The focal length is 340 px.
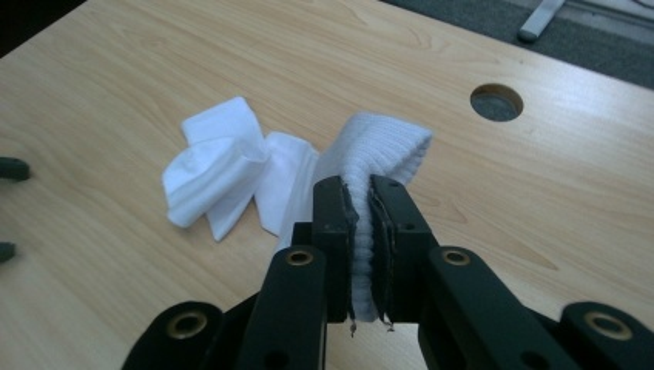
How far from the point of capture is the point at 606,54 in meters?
1.181

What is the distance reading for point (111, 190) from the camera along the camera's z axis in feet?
1.051

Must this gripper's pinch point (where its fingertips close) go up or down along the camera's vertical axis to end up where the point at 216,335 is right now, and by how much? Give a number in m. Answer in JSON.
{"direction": "down", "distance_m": 0.019}

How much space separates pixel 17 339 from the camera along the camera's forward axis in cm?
26.4

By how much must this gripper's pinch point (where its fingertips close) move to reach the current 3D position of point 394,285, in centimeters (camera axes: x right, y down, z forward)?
(0.7, 1.7, -3.3)

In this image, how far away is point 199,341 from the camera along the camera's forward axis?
54 mm

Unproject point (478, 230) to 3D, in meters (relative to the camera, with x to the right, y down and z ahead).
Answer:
(0.124, 0.037, 0.273)

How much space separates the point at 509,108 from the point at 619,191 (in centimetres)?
11.8

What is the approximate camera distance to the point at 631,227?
0.265 metres

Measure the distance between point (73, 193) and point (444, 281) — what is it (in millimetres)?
373

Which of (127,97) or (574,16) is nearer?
(127,97)

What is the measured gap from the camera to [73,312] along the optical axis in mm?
270

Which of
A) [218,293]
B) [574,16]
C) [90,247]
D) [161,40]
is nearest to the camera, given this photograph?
[218,293]

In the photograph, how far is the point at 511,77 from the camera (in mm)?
346

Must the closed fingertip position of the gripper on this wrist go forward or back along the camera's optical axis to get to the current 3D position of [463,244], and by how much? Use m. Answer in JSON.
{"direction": "forward", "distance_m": 0.156}

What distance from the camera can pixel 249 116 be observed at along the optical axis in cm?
34.1

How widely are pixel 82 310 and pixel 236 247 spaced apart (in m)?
0.132

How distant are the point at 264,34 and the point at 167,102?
142mm

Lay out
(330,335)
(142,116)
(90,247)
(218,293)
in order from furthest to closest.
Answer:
(142,116) > (90,247) > (218,293) > (330,335)

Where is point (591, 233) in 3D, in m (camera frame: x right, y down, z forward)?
(0.211, 0.039, 0.265)

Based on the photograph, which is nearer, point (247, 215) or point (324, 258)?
point (324, 258)

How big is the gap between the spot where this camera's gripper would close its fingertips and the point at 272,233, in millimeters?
186

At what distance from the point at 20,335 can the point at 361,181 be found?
12.65 inches

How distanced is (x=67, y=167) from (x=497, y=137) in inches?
16.72

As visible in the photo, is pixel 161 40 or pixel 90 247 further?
pixel 161 40

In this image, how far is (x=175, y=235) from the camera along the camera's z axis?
293mm

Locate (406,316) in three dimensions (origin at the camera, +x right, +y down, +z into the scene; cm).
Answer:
(1.9, 3.2, 8.1)
